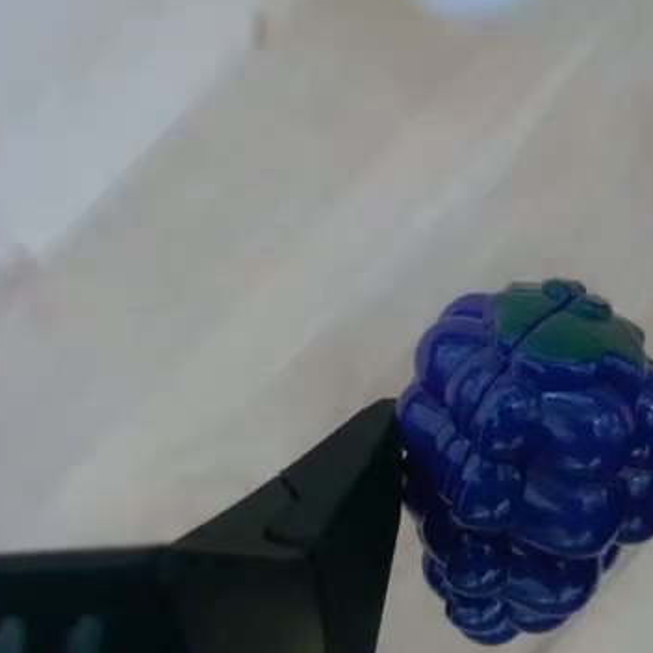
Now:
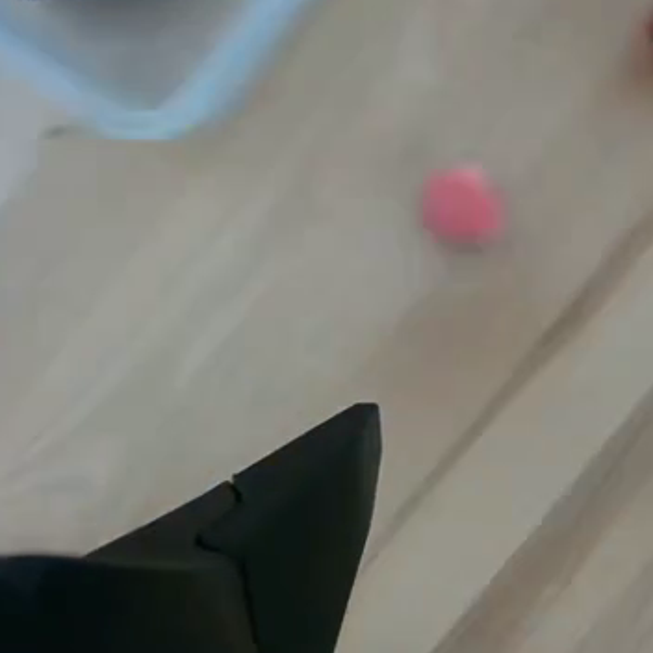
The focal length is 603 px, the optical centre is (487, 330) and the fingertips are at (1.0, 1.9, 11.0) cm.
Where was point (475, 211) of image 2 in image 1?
out of view
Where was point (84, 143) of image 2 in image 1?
[297, 38]
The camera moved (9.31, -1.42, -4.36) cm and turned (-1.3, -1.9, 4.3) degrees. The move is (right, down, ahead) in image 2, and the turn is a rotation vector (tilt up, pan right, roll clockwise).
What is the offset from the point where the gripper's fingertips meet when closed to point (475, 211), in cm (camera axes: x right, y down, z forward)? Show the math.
Same point in image 1: out of view, so can't triangulate
Estimated depth ≈ 20.4 cm
Right of the camera = (x - centre x) × depth / focal length = (475 - 487) × 20.4 / 603 = -0.4 cm
Down from the camera = (y - centre y) × depth / focal length = (211 - 330) × 20.4 / 603 = -4.0 cm
Offset = (right, down, depth) - fingertips = (-0.4, -4.0, 20.4) - (1.0, 1.9, 11.0) = (-1.4, -5.9, 9.4) cm
Would closing now pinch that exact spot? no
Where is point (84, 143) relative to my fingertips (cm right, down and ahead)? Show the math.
Same point in image 1: (297, 38)
Lens distortion: small
Corrected for the turn = (297, 38) rotated by (1.3, 1.9, -4.3) degrees = (295, 39)
Shift in x = 295 - 84 = 211 px
Pixels from centre = 295 - 487 = -192 px
Depth = (focal length × move right - pixels from centre × move ahead) / shift = (603 × 9.31 - (-192) × (-4.36)) / 211 = (5613.93 - 837.12) / 211 = 4776.81 / 211 = 22.6 cm
Right of the camera ≈ -15.3 cm
Down from the camera ≈ -7.1 cm
Offset = (right, down, depth) - fingertips = (-15.3, -7.1, 22.6) - (1.0, 1.9, 11.0) = (-16.3, -9.0, 11.6) cm
Would closing now pinch that exact spot? no
